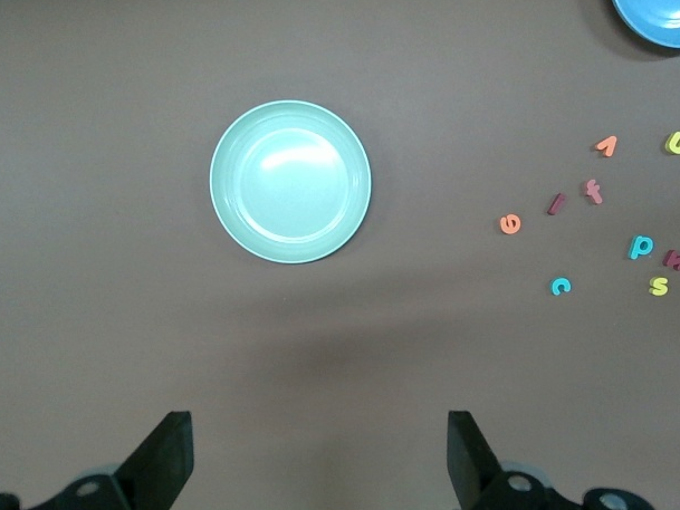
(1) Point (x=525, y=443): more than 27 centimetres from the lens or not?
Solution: yes
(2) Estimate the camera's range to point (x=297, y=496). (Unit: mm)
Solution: ~619 millimetres
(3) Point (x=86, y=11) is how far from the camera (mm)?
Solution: ~530 millimetres
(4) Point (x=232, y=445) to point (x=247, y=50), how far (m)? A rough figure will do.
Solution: ~0.53 metres
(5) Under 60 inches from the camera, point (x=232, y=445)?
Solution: yes
